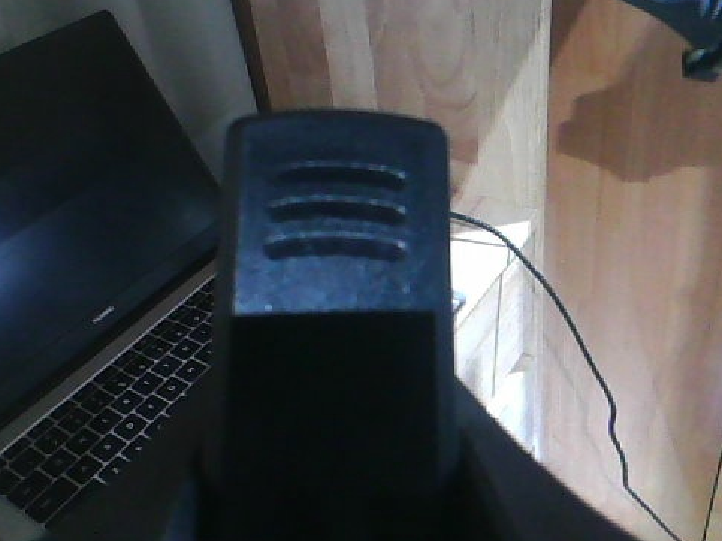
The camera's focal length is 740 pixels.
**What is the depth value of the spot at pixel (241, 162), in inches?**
3.9

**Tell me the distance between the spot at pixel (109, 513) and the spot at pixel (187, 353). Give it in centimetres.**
45.4

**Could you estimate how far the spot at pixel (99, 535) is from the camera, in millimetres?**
84

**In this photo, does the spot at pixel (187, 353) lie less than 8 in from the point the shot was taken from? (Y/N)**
N

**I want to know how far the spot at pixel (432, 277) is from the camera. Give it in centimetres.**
9.5

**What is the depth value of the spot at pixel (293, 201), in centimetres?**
9.6

